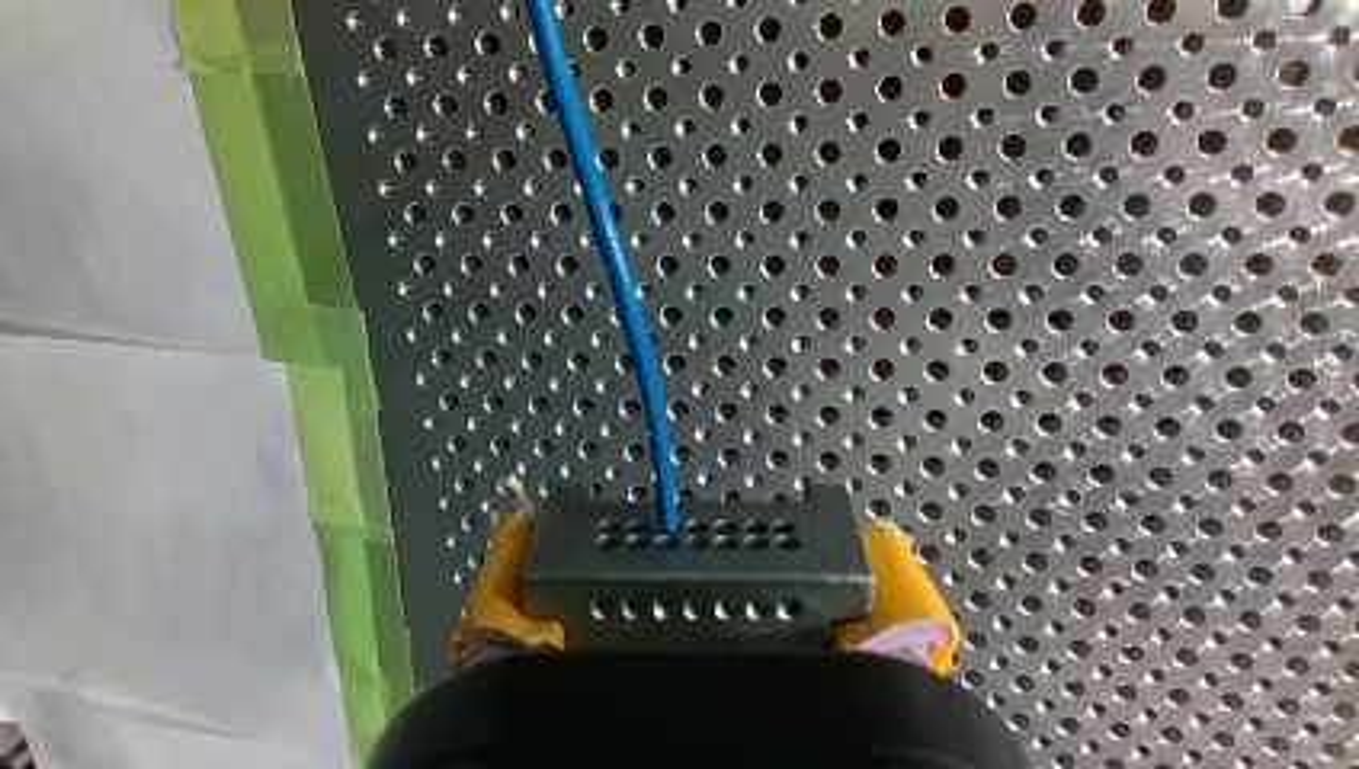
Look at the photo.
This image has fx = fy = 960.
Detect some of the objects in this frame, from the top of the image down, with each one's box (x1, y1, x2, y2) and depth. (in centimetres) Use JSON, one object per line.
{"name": "green tape", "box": [176, 0, 413, 763], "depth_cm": 36.8}
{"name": "white paper sheet", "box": [0, 0, 260, 356], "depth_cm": 41.3}
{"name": "white paper sheet", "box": [0, 336, 349, 769], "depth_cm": 51.2}

